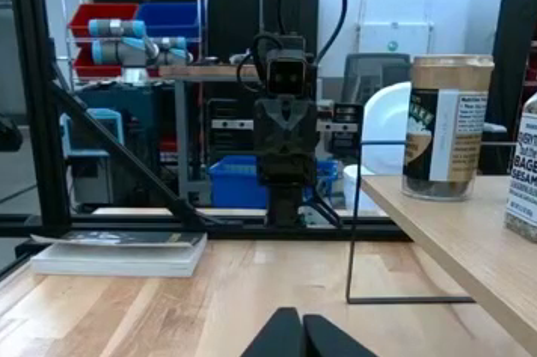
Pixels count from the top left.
<question>Is the tan-lidded jar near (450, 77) more or less of a hazard to an arm working on the right side of the view than to one on the left?</question>
<answer>more</answer>
<question>If a spotlight crossed the photo starting at the left edge, would it light the tan-lidded jar before or after lighting the centre?</question>
<answer>after</answer>
